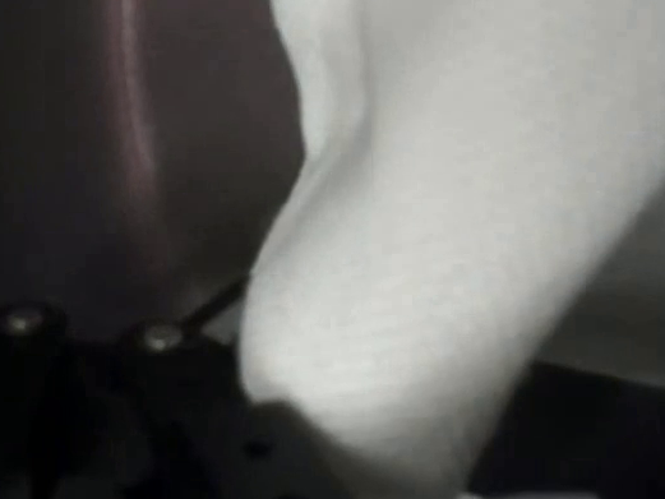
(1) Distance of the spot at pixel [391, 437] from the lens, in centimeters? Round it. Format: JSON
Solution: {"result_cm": 11}
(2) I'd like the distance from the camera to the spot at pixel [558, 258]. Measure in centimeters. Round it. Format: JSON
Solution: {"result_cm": 11}
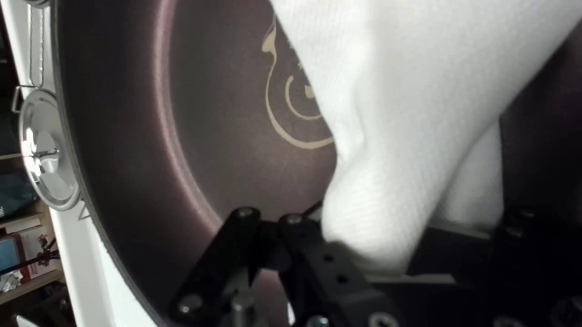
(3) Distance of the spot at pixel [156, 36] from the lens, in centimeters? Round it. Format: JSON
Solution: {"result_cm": 24}
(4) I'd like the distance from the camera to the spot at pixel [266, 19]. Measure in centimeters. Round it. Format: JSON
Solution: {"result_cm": 19}
